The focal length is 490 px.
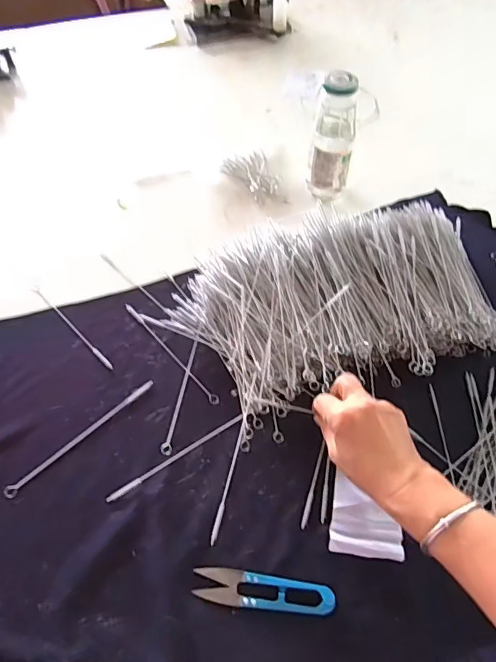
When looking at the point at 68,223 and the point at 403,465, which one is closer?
the point at 403,465

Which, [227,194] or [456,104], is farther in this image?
[456,104]

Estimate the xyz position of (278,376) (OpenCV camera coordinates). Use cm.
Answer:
(3.1, 4.7, 50.1)

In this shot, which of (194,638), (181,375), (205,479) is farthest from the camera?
(181,375)

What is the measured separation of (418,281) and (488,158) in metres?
0.351

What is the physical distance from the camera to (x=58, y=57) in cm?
88.2

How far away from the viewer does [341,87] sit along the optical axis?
22.55 inches

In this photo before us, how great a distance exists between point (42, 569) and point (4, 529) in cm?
5.3

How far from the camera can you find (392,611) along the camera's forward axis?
1.339 feet

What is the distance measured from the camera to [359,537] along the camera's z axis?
0.432 m

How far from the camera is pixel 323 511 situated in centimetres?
45.0

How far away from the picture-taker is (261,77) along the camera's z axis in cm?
89.0

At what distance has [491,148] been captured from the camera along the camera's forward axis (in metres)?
0.771

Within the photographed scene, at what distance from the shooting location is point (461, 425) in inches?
19.49

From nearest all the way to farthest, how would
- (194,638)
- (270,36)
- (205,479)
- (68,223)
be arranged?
(194,638), (205,479), (68,223), (270,36)

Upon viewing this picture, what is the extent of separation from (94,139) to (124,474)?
1.857 ft

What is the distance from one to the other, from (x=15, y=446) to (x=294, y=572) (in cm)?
29.4

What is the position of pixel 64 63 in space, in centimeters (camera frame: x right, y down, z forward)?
(-32.6, -47.6, 88.2)

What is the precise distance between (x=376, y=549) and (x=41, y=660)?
0.946 feet

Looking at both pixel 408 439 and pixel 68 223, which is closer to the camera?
pixel 408 439

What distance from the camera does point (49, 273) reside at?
61.1cm

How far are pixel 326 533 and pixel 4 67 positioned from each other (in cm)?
89.7

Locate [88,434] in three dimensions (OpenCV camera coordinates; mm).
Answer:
(-161, 105, 498)
